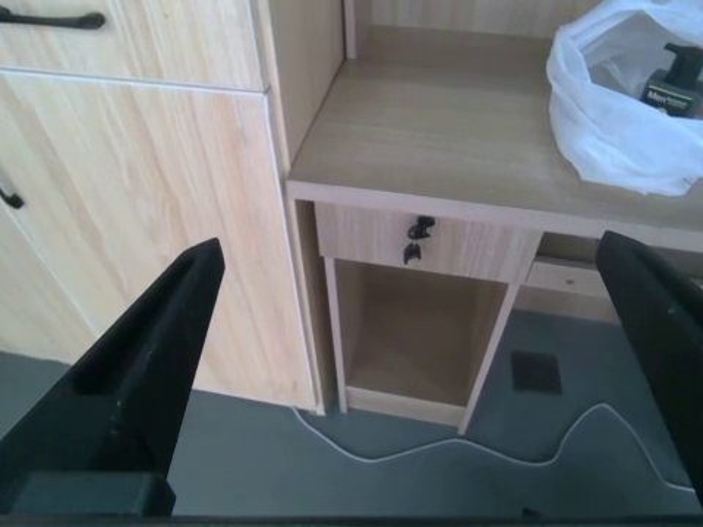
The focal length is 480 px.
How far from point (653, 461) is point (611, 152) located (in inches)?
28.75

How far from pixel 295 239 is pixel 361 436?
515 mm

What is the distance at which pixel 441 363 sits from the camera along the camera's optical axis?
3.114 feet

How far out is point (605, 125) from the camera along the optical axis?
1.650 feet

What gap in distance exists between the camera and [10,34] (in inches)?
18.84

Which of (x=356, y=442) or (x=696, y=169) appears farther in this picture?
(x=356, y=442)

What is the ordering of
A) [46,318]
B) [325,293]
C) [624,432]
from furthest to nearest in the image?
[624,432]
[46,318]
[325,293]

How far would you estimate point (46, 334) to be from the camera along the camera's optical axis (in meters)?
0.911

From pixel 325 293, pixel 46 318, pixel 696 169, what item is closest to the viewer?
pixel 696 169

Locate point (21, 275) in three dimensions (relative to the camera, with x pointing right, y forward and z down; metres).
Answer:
(-0.529, 0.779, 0.020)

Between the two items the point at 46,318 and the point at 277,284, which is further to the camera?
the point at 46,318

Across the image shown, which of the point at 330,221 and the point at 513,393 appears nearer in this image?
the point at 330,221

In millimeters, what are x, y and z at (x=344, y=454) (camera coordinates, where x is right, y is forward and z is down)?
(-13, 935, 375)

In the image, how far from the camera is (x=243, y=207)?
58.4 cm

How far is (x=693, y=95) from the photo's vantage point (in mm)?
502

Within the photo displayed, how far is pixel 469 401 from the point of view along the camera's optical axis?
34.05 inches

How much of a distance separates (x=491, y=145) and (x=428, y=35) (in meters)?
0.290

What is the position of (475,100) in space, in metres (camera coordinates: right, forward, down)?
(0.168, 0.651, -0.221)

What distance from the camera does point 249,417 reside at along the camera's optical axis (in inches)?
38.56

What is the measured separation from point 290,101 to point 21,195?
15.50 inches

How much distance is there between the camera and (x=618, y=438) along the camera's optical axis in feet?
3.103

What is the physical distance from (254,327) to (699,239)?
23.43 inches

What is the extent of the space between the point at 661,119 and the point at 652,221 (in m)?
0.104
